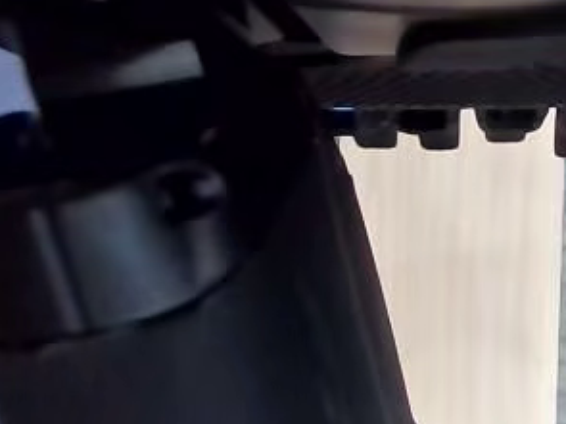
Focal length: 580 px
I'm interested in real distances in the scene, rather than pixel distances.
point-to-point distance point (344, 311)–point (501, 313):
500 mm
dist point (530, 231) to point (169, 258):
525 mm
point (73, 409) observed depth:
55 mm
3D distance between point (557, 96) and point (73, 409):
64 mm
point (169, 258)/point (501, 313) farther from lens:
point (501, 313)
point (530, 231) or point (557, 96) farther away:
point (530, 231)
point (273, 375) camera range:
55 mm
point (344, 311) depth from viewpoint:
62 mm
